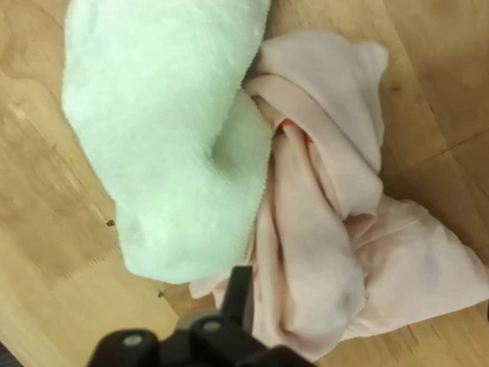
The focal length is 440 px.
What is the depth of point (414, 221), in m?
0.271
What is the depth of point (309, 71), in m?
0.222
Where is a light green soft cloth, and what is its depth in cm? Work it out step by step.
Location: (170, 128)
Edges: (80, 141), (269, 141)
Size in the image = 269 - 80 = 189 px
Real size ~ 9.0 cm
Distance = focal length * real size / size in the image = 440 * 9.0 / 189 = 21.0 cm
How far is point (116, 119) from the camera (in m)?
0.202
